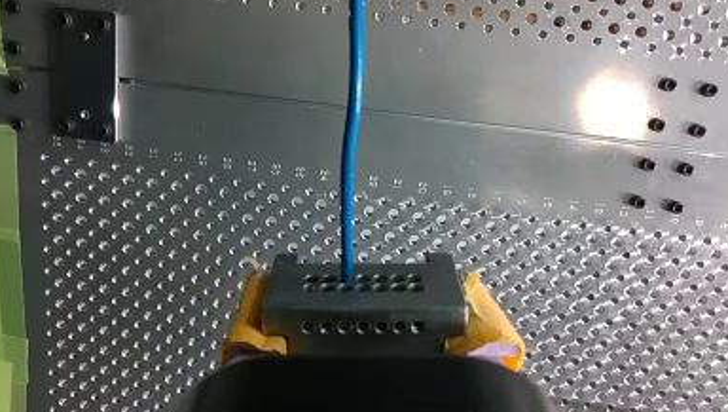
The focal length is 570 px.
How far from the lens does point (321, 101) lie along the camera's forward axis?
1.465ft

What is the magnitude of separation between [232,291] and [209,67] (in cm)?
18.8

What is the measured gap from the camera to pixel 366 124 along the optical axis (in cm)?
44.9

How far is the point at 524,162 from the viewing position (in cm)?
45.1

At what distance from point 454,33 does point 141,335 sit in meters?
0.369

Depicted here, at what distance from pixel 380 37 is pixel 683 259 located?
0.984 feet

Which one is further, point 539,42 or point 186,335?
point 186,335

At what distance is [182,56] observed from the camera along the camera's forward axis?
442mm

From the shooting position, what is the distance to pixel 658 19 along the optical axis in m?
0.423

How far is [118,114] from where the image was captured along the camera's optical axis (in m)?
0.455

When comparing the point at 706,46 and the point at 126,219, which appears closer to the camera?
the point at 706,46

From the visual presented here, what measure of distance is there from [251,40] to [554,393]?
39.1 cm

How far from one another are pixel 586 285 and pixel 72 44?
45.2 cm

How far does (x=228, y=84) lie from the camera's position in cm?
44.6

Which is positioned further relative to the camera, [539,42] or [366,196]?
[366,196]

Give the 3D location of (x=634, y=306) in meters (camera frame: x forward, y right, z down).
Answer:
(0.479, 0.224, 0.083)

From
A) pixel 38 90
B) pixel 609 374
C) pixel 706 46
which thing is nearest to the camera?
pixel 706 46

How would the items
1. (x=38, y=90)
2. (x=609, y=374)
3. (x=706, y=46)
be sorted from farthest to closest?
(x=609, y=374)
(x=38, y=90)
(x=706, y=46)

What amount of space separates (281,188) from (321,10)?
14.2 centimetres

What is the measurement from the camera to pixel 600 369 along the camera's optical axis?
0.495 m

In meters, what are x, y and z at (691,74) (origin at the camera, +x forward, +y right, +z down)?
(0.429, 0.241, -0.097)

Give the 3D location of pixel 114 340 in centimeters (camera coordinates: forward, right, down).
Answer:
(51.0, -22.4, 12.1)

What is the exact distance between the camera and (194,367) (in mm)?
512
